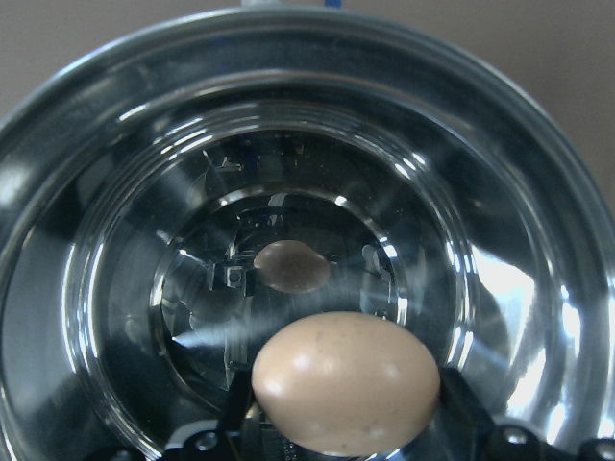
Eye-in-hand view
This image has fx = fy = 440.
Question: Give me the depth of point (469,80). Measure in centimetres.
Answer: 14.9 cm

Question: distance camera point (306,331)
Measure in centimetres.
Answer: 14.1 cm

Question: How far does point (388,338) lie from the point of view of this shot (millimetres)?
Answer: 139 mm

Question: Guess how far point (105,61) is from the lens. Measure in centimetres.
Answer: 12.7 cm

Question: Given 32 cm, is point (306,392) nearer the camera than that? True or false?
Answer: True

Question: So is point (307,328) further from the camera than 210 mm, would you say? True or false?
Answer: False

